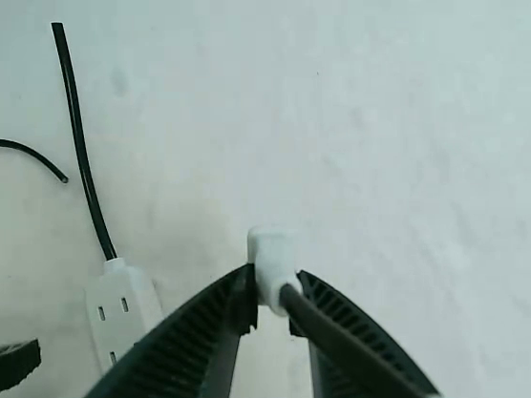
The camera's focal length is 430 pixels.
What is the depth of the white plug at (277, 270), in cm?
13.6
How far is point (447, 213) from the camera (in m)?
0.21
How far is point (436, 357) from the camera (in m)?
0.20
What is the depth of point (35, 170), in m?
0.25
